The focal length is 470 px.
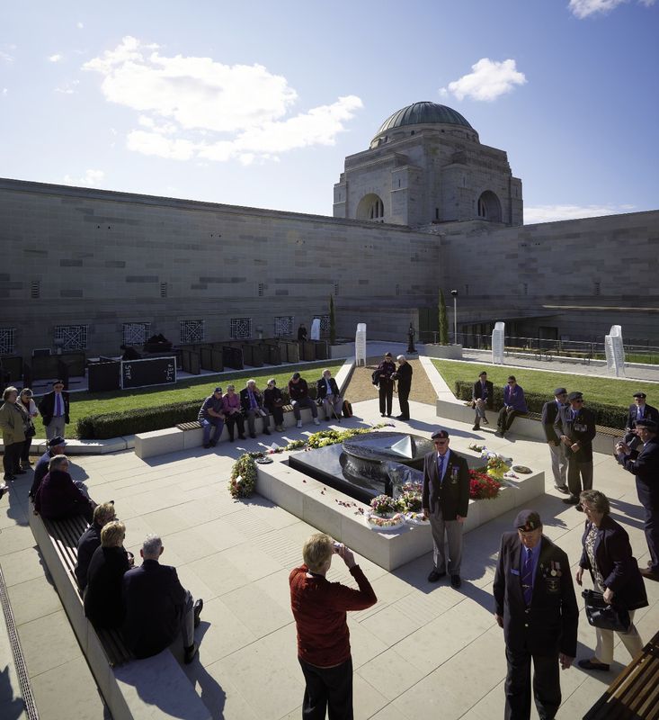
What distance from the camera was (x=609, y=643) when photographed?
4.46 meters

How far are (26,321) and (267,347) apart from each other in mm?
11673

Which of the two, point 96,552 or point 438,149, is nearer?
point 96,552

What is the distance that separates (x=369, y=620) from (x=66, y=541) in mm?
3968

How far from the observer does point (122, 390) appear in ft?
59.0

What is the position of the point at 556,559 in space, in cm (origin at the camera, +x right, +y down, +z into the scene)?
(179, 157, 374)

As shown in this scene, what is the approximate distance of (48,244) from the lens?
23578mm

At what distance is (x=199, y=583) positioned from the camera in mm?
6078

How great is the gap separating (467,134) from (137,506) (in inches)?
2191

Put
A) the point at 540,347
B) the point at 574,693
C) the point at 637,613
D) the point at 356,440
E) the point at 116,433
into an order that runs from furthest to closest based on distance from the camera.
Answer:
the point at 540,347 > the point at 116,433 > the point at 356,440 > the point at 637,613 > the point at 574,693

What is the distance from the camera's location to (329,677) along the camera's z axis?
11.5 feet

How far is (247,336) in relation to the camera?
31.4 meters

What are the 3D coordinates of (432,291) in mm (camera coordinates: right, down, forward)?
(9468, -6298, 43469)

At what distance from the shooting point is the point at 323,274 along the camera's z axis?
3544cm

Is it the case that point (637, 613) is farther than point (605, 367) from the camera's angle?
No

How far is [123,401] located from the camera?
51.4 feet

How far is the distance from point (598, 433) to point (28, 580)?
36.6ft

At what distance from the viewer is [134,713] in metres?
3.61

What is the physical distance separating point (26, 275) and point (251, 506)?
823 inches

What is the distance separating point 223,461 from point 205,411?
1.61 m

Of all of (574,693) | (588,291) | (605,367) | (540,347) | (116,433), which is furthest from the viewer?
(588,291)

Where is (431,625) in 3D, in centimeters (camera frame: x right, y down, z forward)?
(113, 295, 527)

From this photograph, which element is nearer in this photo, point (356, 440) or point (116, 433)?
point (356, 440)
